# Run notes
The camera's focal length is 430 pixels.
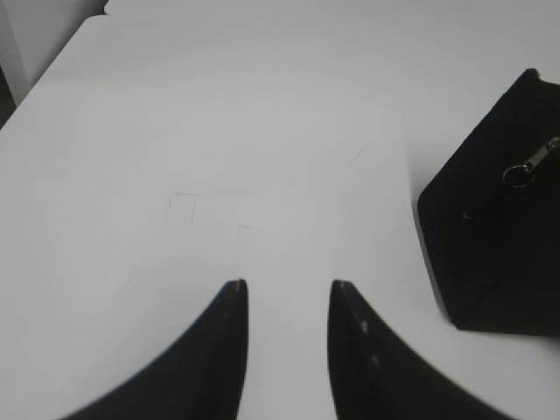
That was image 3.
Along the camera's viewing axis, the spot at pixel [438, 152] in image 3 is 45.0 cm out.
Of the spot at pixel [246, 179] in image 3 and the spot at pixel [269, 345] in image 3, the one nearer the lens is the spot at pixel [269, 345] in image 3.
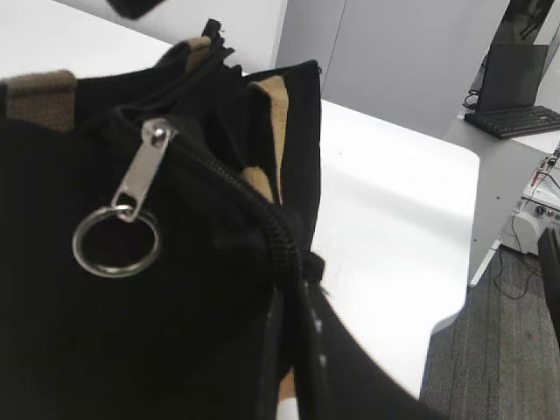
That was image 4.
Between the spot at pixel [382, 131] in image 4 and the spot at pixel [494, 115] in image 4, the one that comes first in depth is the spot at pixel [382, 131] in image 4.
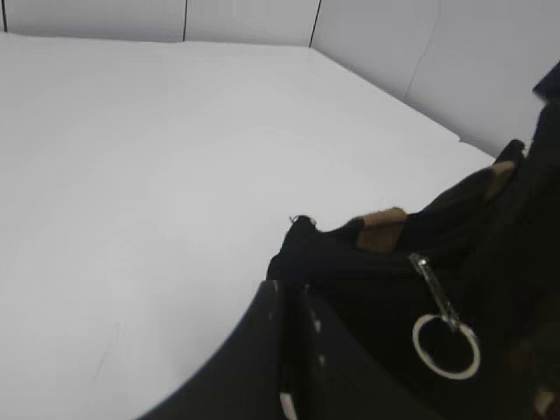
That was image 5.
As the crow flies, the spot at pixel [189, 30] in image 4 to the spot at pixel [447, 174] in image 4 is 51.3 cm.
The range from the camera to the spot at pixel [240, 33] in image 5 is 94.3 cm.
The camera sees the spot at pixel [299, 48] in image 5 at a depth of 104.6 cm.
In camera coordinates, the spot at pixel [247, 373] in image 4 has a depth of 7.3 cm.
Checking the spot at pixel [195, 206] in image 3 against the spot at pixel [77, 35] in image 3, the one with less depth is the spot at pixel [195, 206] in image 3.
